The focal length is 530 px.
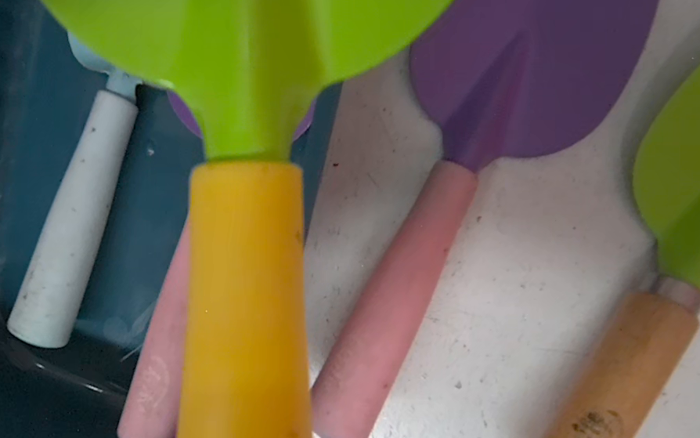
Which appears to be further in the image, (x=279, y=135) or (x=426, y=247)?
(x=426, y=247)

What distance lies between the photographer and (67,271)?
20.5cm

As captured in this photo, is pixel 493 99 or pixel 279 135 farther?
pixel 493 99

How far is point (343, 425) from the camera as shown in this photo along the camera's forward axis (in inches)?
7.10

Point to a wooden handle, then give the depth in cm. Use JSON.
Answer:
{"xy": [606, 415], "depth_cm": 18.7}

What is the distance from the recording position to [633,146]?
214mm

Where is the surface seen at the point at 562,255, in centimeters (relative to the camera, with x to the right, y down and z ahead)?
(7.7, 1.4, 21.5)

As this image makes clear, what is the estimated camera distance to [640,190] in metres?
0.210

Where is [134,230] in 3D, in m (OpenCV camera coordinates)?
(-0.099, 0.005, 0.227)

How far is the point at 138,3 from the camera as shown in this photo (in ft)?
0.274

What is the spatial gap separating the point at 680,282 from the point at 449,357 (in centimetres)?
7.9

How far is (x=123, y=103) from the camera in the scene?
21.4 cm

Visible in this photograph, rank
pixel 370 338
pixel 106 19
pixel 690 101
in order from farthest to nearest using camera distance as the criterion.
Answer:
pixel 690 101 → pixel 370 338 → pixel 106 19

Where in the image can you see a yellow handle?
(243, 323)

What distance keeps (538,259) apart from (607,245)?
2.4cm

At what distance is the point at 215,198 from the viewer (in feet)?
0.264

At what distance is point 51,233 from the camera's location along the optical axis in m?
0.203

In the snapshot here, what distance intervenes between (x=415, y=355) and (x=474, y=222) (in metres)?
0.054

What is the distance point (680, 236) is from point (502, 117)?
0.236ft
